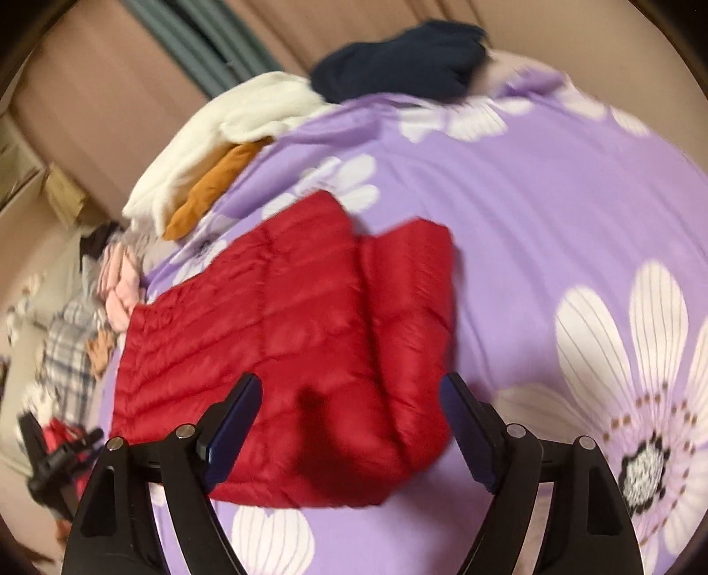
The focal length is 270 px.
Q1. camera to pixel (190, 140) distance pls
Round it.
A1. 41 cm

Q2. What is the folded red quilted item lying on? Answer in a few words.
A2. A bed with purple bedding

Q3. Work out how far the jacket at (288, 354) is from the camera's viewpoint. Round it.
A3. 15 cm

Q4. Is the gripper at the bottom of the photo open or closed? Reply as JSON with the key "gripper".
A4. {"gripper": "open"}

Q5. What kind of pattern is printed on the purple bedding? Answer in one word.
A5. Floral

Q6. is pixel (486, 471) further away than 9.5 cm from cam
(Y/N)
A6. N

